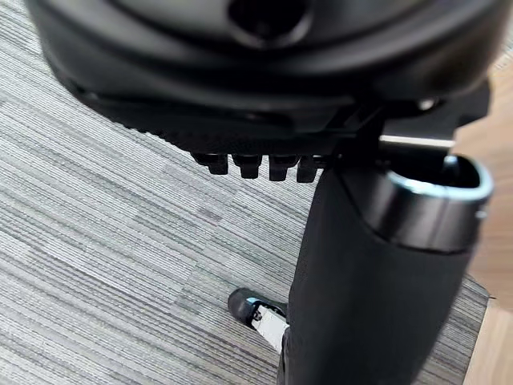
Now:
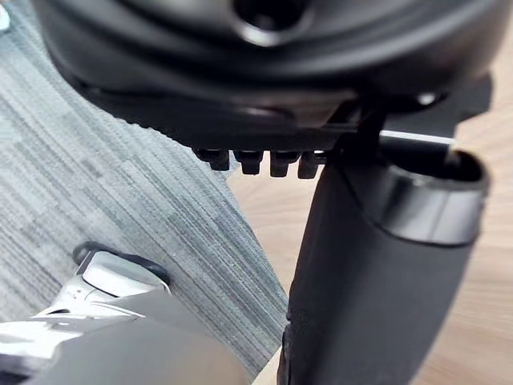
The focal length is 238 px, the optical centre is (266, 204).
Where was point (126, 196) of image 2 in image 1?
[251, 232]
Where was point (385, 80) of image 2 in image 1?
on the gripper
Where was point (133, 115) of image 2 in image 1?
on the gripper
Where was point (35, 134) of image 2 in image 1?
[148, 203]
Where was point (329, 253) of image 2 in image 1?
on the gripper
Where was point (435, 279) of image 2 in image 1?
moved
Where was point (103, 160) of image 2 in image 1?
[216, 204]
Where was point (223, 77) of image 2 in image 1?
on the gripper
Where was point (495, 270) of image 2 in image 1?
out of view
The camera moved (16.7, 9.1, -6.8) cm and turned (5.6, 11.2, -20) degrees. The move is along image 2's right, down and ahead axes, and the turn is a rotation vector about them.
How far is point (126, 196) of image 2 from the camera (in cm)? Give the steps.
Same point in image 1: (251, 232)
Lens distortion: small
With the camera's turn undone = (251, 232) rotated by (-5.6, -11.2, 20) degrees = (190, 241)
Disparity in x = 190 − 126 = 64 px
Pixels from centre = 190 − 266 = -76 px
Depth = (focal length × move right − pixels from centre × move ahead) ÷ disparity = (238 × 16.7 − (-76) × (-6.8)) ÷ 64 = (3974.6 − 516.8) ÷ 64 = 3457.8 ÷ 64 = 54.0 cm
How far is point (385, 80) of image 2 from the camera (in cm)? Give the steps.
Same point in image 1: it moves with the camera, so can't triangulate
Estimated depth ≈ 4.1 cm
